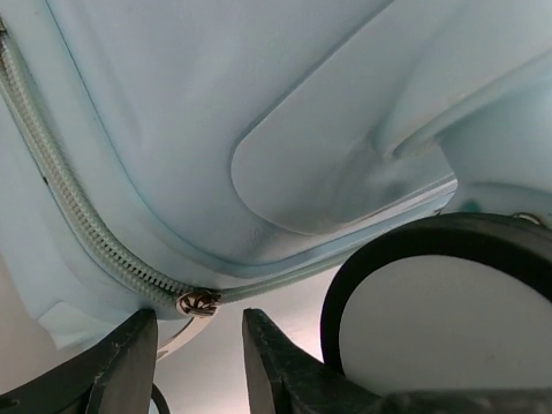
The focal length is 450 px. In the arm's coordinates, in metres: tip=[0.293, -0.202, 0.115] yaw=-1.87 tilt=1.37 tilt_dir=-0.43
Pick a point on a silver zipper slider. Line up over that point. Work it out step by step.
Silver zipper slider: pixel (197, 303)
Where the gripper would land: (197, 316)
Error right in the picture ≈ -0.002 m
Error up in the picture ≈ 0.003 m
Picture right, in the arm's axes = (cos(yaw), sin(yaw)) = (cos(-1.87), sin(-1.87)) = (-0.295, -0.956)
Picture up, in the arm's axes = (-sin(yaw), cos(yaw)) = (0.956, -0.295)
Move = error right × picture right + error up × picture up = -0.002 × (-0.295, -0.956) + 0.003 × (0.956, -0.295) = (0.003, 0.001) m
Goal = tip + move = (0.293, -0.202) + (0.003, 0.001) = (0.296, -0.201) m
Distance to move = √(0.003² + 0.001²) = 0.003 m
Lined up before the move (within 0.02 m)? 0.003 < 0.02, so yes
